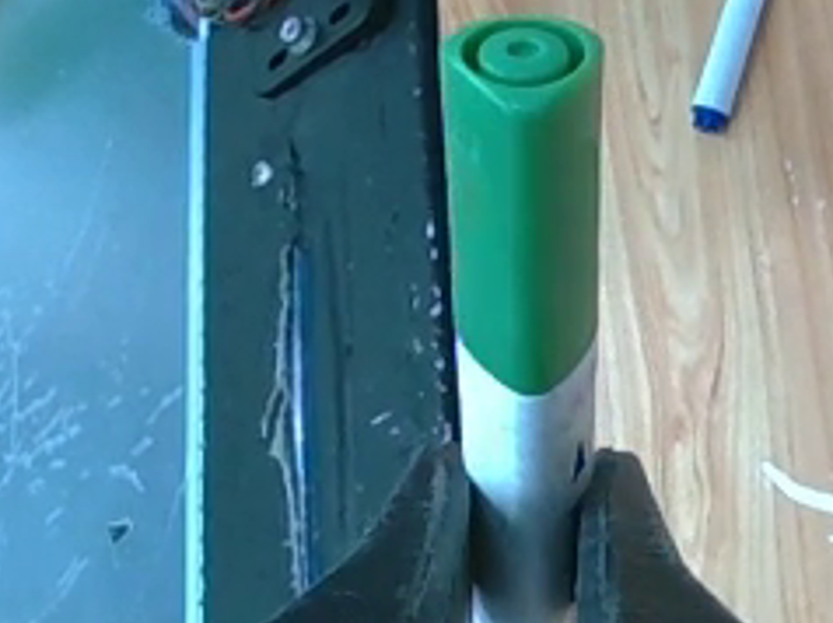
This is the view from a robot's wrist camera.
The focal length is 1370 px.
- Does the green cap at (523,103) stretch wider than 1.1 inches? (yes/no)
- No.
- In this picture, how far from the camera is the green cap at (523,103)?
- The z-distance from the camera to the green cap at (523,103) is 3.8 inches.
